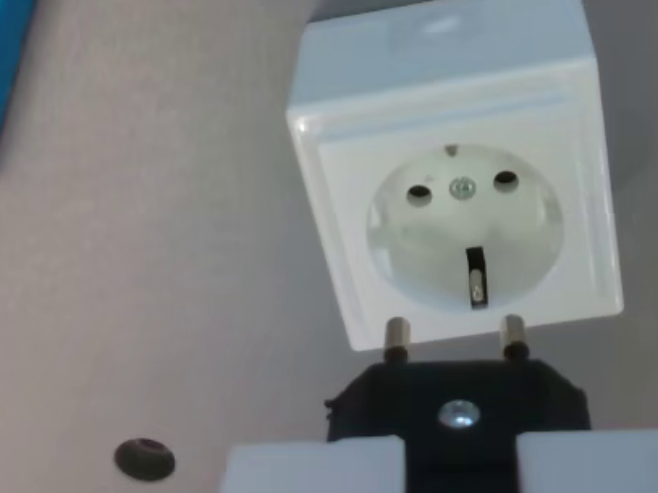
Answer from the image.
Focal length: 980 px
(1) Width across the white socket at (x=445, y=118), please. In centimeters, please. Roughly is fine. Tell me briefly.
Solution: Side to side, the width of the white socket at (x=445, y=118) is about 6 cm.
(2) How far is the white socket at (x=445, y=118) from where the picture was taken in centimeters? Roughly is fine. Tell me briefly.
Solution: The white socket at (x=445, y=118) appears at a camera distance of 18 cm.
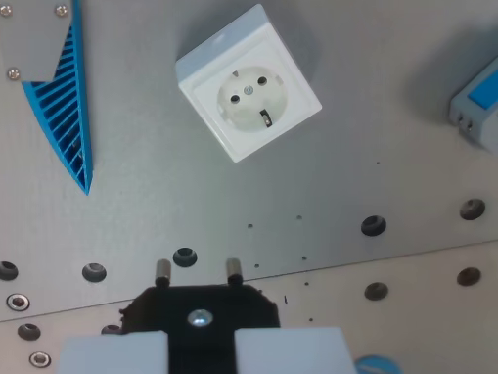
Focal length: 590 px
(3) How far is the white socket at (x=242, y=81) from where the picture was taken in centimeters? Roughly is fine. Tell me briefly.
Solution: The white socket at (x=242, y=81) appears at a camera distance of 34 cm.
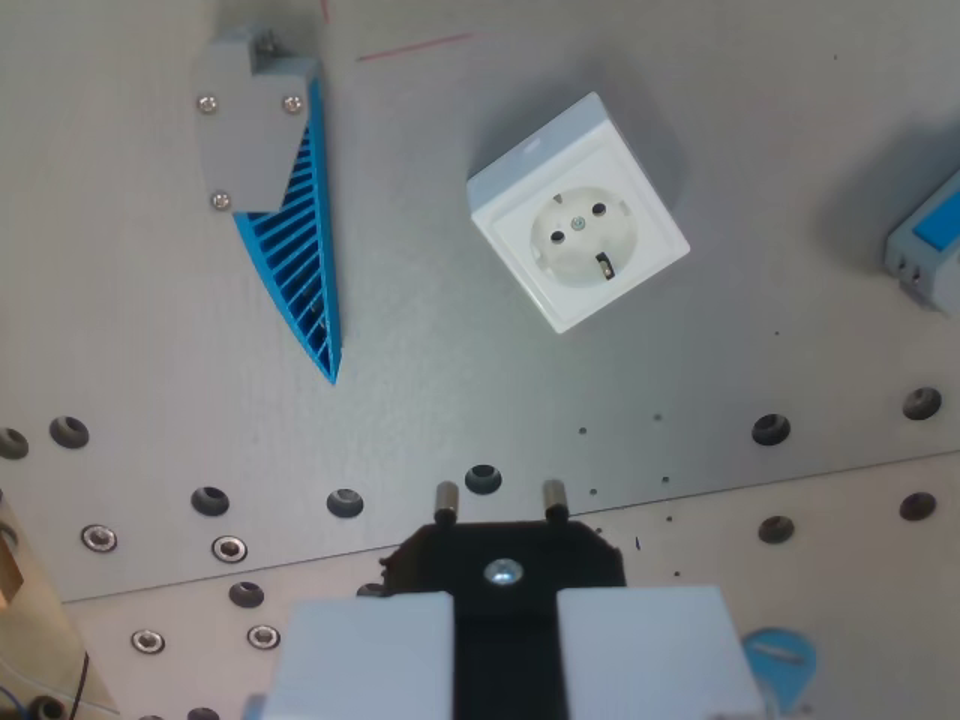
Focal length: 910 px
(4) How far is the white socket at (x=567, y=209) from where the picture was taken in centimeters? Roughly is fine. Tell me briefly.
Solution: The white socket at (x=567, y=209) appears at a camera distance of 35 cm.
